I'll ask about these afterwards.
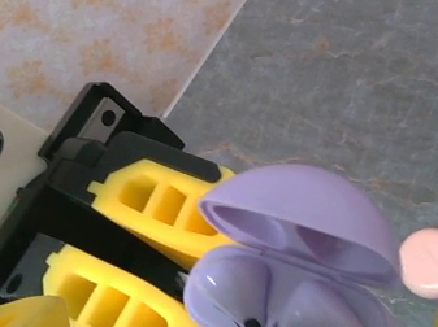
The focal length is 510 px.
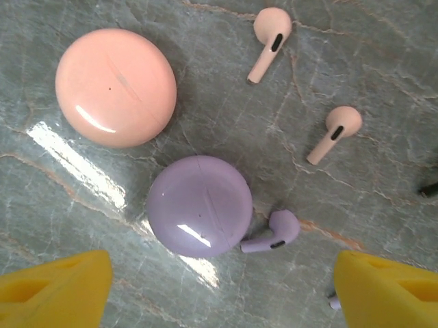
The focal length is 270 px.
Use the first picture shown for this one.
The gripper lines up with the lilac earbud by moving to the right.
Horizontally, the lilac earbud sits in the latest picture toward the right.
